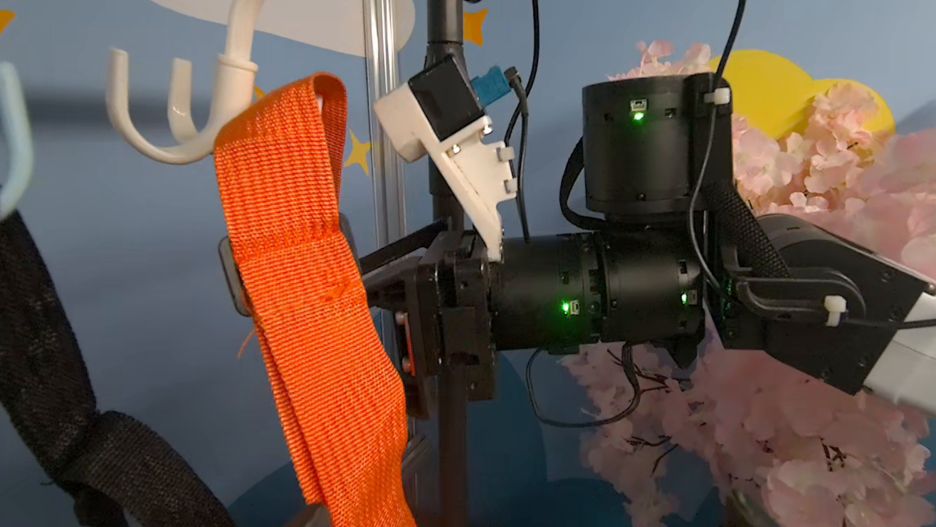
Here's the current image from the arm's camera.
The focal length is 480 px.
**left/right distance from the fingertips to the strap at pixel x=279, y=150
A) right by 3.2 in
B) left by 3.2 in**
B

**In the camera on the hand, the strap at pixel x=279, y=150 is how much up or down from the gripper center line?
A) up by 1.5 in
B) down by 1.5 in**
A

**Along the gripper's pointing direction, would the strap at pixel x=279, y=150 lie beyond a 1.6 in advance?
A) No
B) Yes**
B

